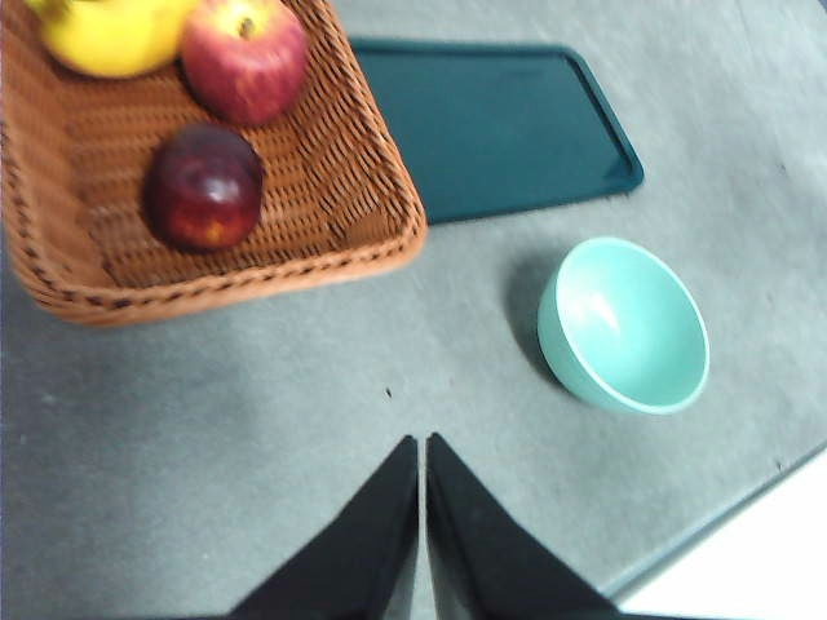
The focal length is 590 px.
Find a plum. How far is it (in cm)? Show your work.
Pixel: (202, 187)
Endpoints: (202, 124), (202, 251)
Size in pixels = 251 - 124 = 127 px
Actual size ≈ 6.2 cm
Depth = focal length × actual size / size in pixels = 590 × 6.2 / 127 = 28.8 cm
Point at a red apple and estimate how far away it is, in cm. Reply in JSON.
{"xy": [243, 58], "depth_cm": 31.5}
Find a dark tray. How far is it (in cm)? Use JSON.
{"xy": [498, 123], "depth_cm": 48.2}
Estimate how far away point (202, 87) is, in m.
0.330
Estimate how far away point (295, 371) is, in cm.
33.0
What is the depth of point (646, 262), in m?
0.411
